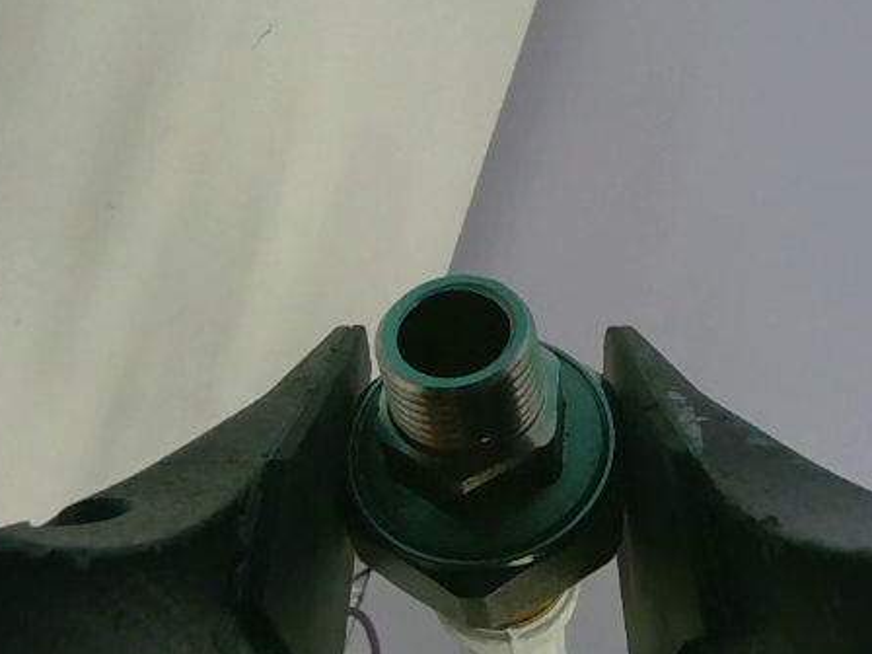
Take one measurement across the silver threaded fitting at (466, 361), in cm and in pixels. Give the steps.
Actual size ≈ 2.3 cm
Edge pixels: (463, 276), (470, 449)
Size in pixels = √((470 − 463)² + (449 − 276)²) = 173 px
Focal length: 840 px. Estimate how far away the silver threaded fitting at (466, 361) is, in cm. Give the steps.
Distance from the camera = focal length × actual size / size in pixels = 840 × 2.3 / 173 = 11.2 cm
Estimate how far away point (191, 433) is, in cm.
44.9
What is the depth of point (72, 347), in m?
0.35
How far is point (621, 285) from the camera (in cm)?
76.1
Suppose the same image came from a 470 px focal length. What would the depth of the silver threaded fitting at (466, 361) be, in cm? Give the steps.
Distance from the camera = focal length × actual size / size in pixels = 470 × 2.3 / 173 = 6.2 cm
